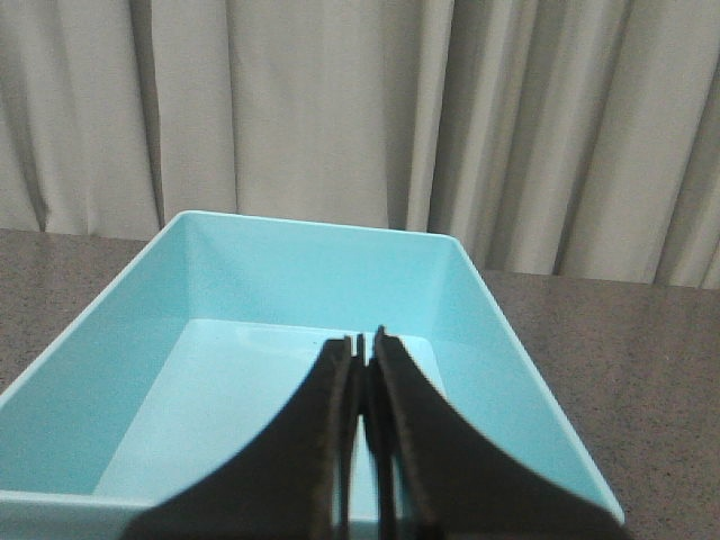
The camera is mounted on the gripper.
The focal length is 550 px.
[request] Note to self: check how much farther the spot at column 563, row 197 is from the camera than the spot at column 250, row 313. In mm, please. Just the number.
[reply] 182
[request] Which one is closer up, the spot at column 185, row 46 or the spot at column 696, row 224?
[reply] spot at column 185, row 46
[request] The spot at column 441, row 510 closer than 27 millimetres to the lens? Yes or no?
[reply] no
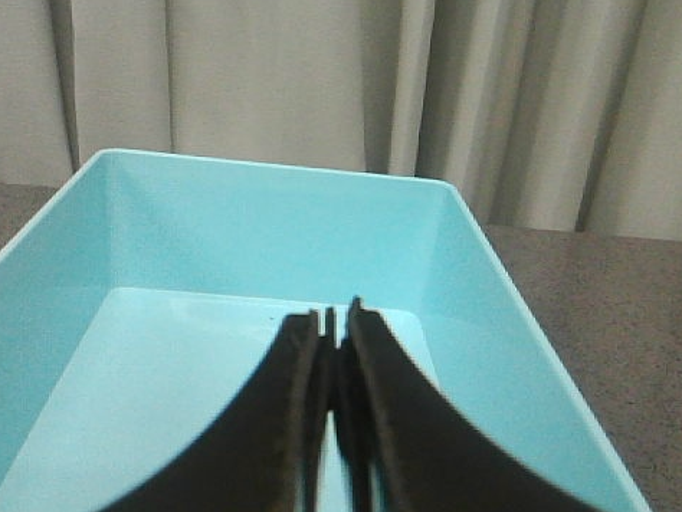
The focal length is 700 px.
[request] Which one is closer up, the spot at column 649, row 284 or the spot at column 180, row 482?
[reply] spot at column 180, row 482
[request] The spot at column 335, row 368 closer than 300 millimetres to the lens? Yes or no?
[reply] yes
